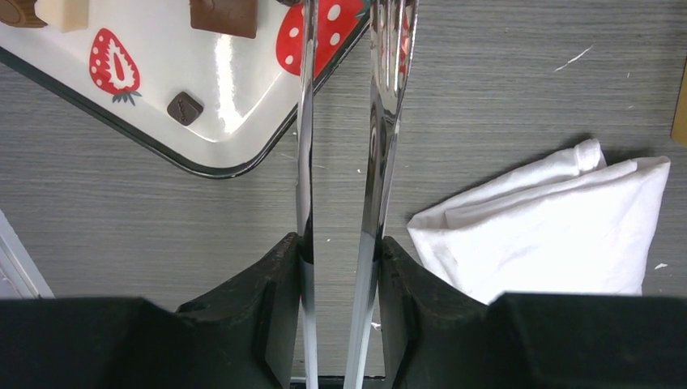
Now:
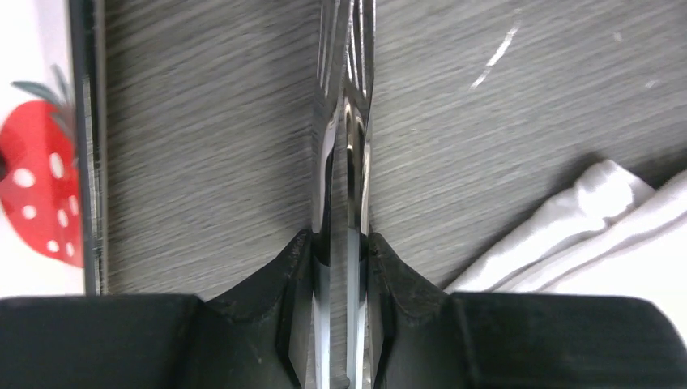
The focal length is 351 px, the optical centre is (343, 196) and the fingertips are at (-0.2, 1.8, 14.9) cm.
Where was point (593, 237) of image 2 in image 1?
[570, 179]
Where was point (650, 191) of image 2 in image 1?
[606, 165]
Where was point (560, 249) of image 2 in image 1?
[548, 182]
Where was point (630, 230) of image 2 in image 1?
[590, 180]
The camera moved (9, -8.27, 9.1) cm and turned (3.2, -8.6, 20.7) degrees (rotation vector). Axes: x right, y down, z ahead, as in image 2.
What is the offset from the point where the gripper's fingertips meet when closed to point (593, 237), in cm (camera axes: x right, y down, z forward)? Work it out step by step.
Match in image 1: (570, 179)
Lens distortion: small
Corrected for the turn = (570, 179) rotated by (-3.2, 8.6, -20.7) degrees = (630, 100)
Disparity in y = 100 - 237 = -137 px
Pixels from centre = 100 - 196 = -96 px
Depth = (focal length × move down - pixels from centre × move ahead) / disparity = (351 × (-8.27) - (-96) × 9.1) / (-137) = (-2902.77 - (-873.6)) / (-137) = -2029.17 / (-137) = 14.8 cm
Right of the camera ≈ 10.7 cm
Down from the camera ≈ 1.7 cm
Offset = (right, down, depth) - fingertips = (10.7, 1.7, 14.8) - (-0.2, 1.8, 14.9) = (10.9, -0.1, -0.1) cm
Between the fingers? no
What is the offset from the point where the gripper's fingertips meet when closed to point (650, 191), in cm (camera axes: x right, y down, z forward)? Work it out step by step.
Match in image 1: (606, 165)
Lens distortion: small
Corrected for the turn = (606, 165) rotated by (-3.2, 8.6, -20.7) degrees = (665, 69)
Disparity in y = 69 - 191 = -122 px
Pixels from centre = 69 - 196 = -127 px
Depth = (focal length × move down - pixels from centre × move ahead) / disparity = (351 × (-8.27) - (-127) × 9.1) / (-122) = (-2902.77 - (-1155.7)) / (-122) = -1747.07 / (-122) = 14.3 cm
Right of the camera ≈ 12.7 cm
Down from the camera ≈ -0.2 cm
Offset = (right, down, depth) - fingertips = (12.7, -0.2, 14.3) - (-0.2, 1.8, 14.9) = (12.9, -2.0, -0.6) cm
Between the fingers? no
